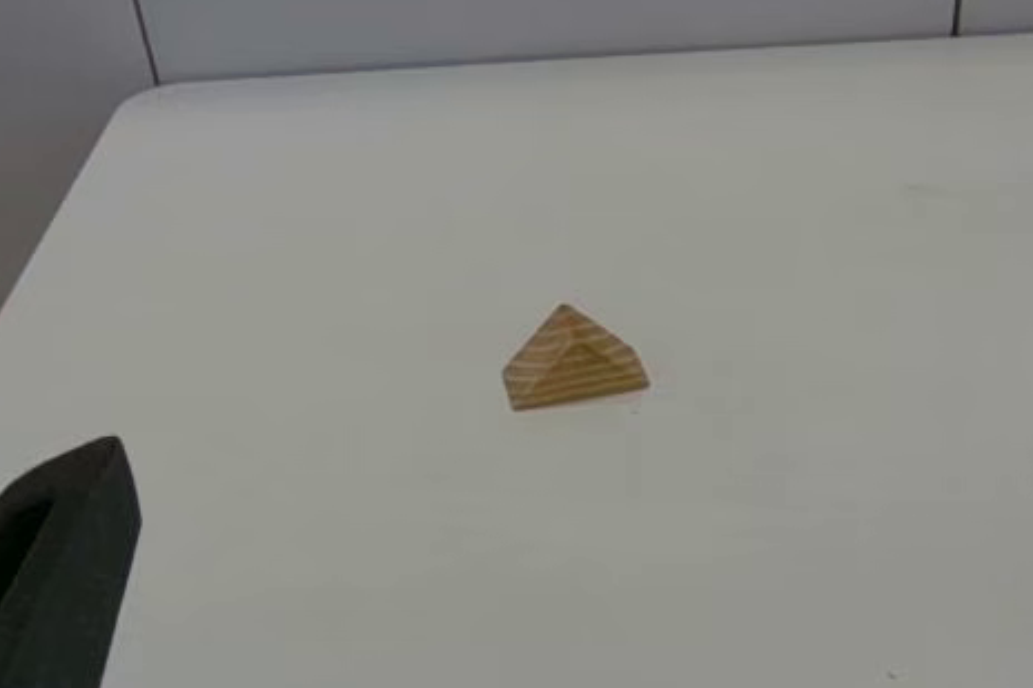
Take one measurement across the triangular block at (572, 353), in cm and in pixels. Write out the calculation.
Physical size ≈ 4.3 cm
Edge pixels: (504, 367), (626, 343)
Apparent size = √((626 - 504)² + (367 - 343)²) = 124 px
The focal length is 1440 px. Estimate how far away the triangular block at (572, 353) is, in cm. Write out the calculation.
Distance from the camera = focal length × physical size / apparent size = 1440 × 4.3 / 124 = 49.9 cm
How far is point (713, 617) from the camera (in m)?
0.415
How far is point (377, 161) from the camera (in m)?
0.642
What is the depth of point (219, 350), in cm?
53.1
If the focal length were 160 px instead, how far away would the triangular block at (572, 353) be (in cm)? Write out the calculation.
Distance from the camera = focal length × physical size / apparent size = 160 × 4.3 / 124 = 5.5 cm
